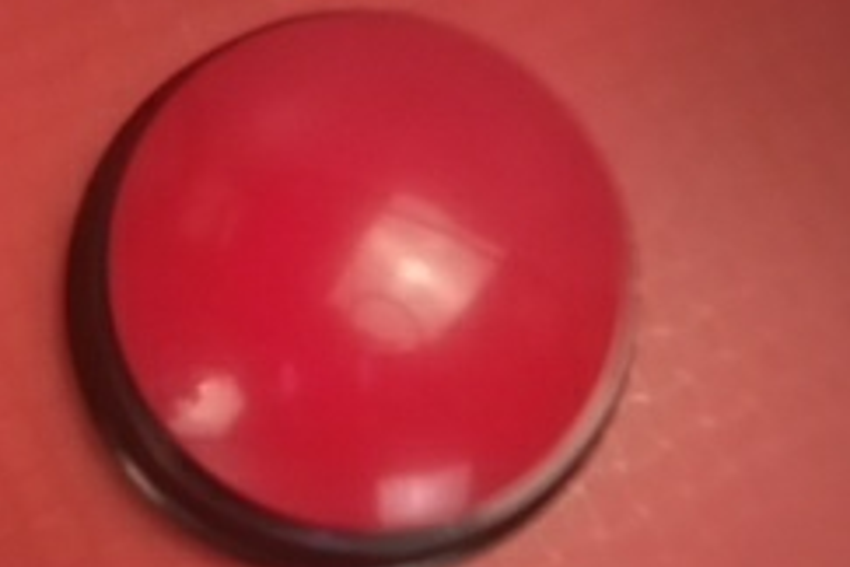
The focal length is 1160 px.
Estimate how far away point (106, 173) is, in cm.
16.5
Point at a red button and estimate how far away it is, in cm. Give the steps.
Position in the image: (355, 267)
Endpoints: (75, 294), (627, 294)
Apparent size = 627 - 75 = 552 px
Physical size ≈ 7.7 cm
Depth = focal length · physical size / apparent size = 1160 · 7.7 / 552 = 16.2 cm
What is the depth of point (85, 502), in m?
0.18
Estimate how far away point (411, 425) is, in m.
0.15
